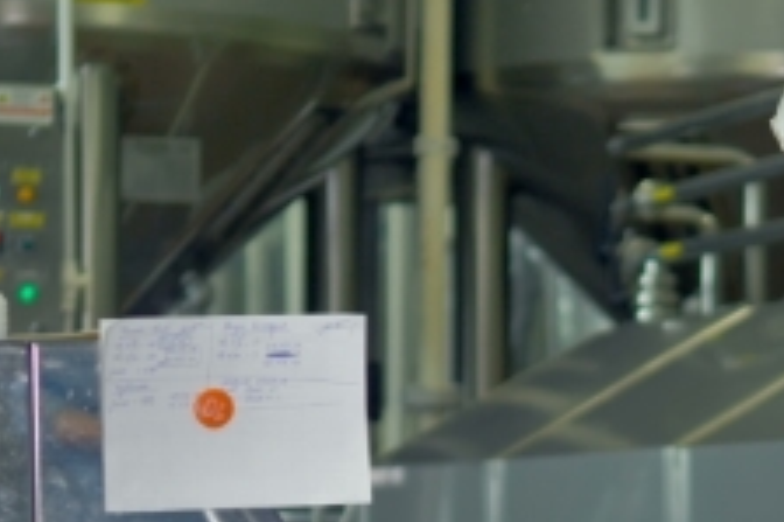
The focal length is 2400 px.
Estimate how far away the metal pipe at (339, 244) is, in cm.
431.2
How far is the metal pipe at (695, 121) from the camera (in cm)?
369.9
